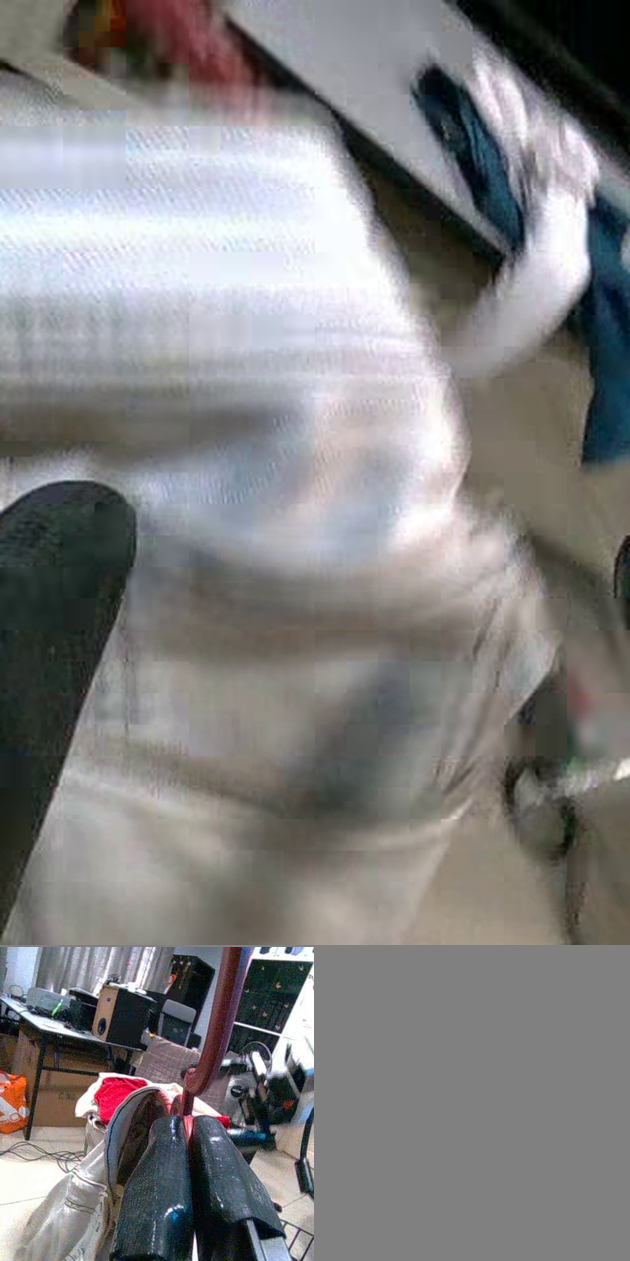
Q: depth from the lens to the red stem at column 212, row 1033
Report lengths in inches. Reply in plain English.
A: It's about 2.9 inches away.
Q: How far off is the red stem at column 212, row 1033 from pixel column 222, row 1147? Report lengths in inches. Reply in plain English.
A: About 1.3 inches, straight-line.
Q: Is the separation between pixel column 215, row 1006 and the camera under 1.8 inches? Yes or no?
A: No.
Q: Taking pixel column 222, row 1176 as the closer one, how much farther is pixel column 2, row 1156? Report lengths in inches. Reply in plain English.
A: The gap is 51.5 inches.
